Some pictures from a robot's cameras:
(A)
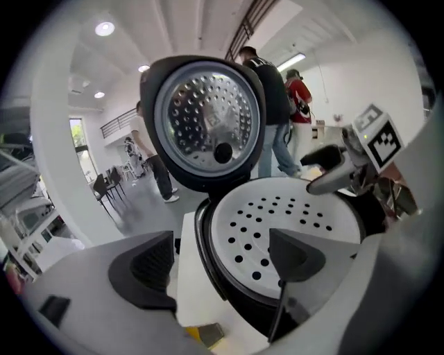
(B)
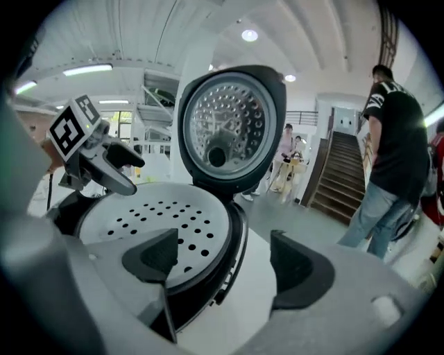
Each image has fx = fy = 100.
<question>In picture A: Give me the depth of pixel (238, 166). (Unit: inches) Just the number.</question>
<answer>9.8</answer>
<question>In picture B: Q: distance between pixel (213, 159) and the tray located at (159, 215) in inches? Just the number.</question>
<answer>6.3</answer>
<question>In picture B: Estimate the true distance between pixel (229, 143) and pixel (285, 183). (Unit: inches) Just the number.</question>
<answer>84.2</answer>
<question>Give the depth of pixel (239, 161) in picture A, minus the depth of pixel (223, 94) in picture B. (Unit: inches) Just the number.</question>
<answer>2.6</answer>
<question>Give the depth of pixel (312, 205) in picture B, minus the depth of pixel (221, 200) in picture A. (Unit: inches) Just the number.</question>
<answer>57.2</answer>
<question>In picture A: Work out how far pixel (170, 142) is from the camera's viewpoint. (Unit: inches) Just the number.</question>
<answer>5.9</answer>
